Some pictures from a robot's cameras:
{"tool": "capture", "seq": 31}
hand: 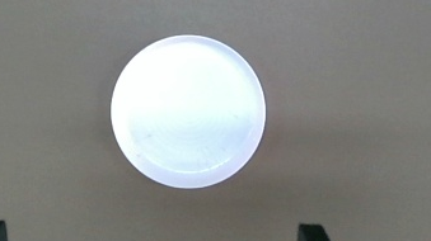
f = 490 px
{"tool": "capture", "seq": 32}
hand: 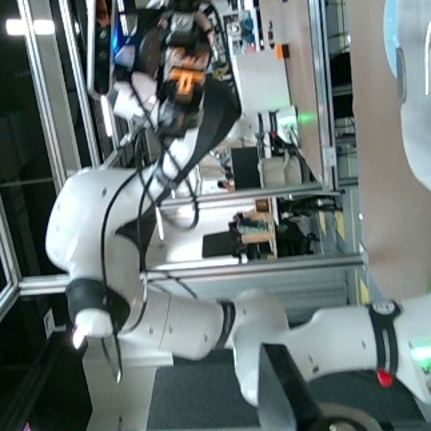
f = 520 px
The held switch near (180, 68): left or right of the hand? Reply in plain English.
It's right for the held switch near (180, 68).
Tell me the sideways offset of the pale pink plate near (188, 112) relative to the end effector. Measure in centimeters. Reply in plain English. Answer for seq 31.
Looks like 1.3 centimeters to the right.
